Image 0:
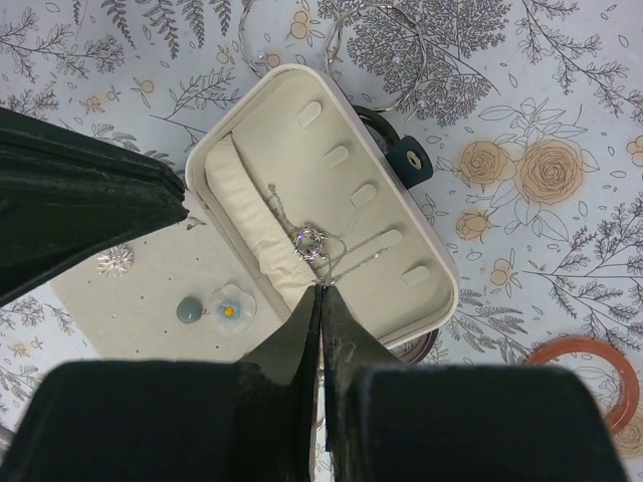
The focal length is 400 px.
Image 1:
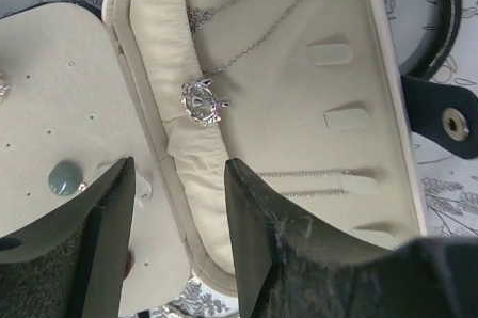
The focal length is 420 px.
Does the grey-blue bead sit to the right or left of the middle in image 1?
left
